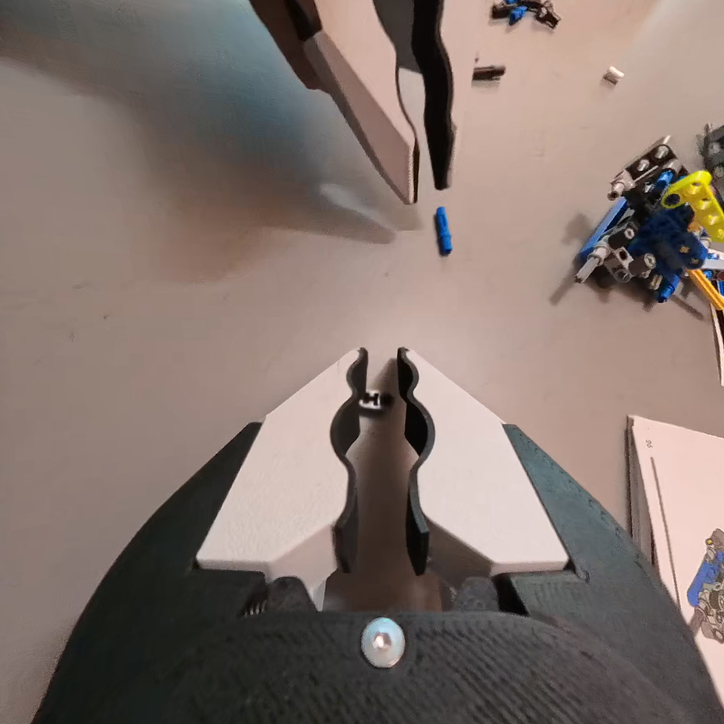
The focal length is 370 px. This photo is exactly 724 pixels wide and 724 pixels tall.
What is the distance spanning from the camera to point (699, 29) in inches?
10.88

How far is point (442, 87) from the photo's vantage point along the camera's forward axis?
14.1 centimetres

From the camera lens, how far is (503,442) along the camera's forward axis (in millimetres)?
85

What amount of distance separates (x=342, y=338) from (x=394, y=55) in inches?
3.84

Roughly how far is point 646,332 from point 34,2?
1.095 ft

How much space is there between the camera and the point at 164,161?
6.90 inches

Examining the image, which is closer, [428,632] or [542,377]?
[428,632]

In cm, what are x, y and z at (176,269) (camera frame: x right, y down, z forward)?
(-7.5, -3.7, 15.9)

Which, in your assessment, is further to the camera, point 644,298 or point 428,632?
point 644,298

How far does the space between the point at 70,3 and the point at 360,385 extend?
23.6 centimetres

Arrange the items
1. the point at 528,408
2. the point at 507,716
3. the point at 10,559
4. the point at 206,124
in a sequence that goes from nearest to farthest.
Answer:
1. the point at 507,716
2. the point at 10,559
3. the point at 528,408
4. the point at 206,124

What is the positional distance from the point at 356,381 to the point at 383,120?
0.093 metres

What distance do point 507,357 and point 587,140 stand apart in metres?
0.155

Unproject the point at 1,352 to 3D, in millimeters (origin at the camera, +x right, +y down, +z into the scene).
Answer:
(-127, -2, 139)

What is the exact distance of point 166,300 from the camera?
15.4 centimetres

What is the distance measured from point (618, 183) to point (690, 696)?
195 mm

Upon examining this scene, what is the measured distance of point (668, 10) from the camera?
0.279 metres

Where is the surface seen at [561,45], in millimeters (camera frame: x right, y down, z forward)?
(130, -203, 246)

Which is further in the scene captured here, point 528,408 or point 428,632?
point 528,408

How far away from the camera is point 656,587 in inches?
2.16

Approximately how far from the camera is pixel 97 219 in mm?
161

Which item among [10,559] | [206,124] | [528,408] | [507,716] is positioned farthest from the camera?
[206,124]

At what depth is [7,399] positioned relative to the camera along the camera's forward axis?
0.440ft
